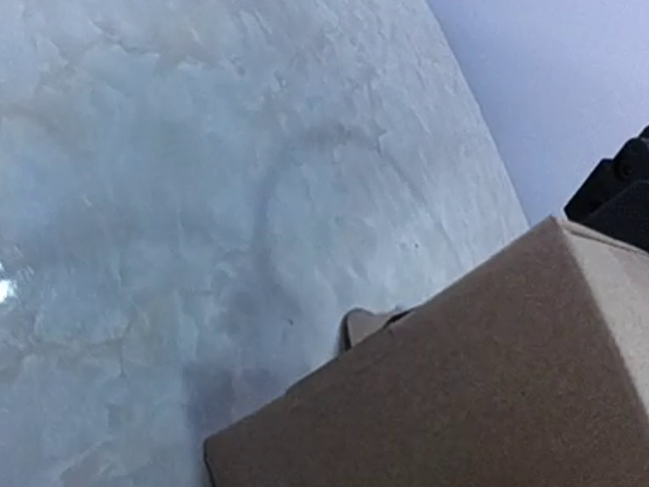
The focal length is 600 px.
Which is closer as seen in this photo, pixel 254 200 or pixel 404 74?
pixel 254 200

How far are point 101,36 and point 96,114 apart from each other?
0.029 m

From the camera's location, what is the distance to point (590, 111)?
609 mm

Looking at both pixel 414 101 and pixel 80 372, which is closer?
pixel 80 372

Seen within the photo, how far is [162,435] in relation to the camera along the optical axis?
13.1 cm

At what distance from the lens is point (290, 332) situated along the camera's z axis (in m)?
0.187

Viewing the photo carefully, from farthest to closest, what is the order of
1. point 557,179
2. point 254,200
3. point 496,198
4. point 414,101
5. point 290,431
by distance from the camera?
point 557,179 → point 496,198 → point 414,101 → point 254,200 → point 290,431

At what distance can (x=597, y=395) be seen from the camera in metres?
0.077

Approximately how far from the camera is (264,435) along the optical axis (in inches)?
4.99

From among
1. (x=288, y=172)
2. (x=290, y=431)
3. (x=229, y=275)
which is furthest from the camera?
(x=288, y=172)

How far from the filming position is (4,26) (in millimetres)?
127

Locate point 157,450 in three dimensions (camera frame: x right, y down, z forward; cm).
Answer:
(-3.7, 4.7, 12.8)

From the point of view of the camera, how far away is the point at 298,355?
7.38 inches

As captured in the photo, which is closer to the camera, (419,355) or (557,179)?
(419,355)

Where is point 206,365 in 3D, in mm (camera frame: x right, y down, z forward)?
(-30, 31, 151)

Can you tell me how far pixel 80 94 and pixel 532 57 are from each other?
584 mm

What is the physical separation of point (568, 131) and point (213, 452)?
0.598 meters

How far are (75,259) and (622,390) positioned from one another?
111 mm

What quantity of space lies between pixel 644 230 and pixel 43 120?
0.153 m

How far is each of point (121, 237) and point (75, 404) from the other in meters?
0.044

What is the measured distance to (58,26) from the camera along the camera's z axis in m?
0.144

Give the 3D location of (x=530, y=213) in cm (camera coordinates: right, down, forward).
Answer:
(23.8, -3.5, 66.9)

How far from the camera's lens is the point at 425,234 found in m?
0.320
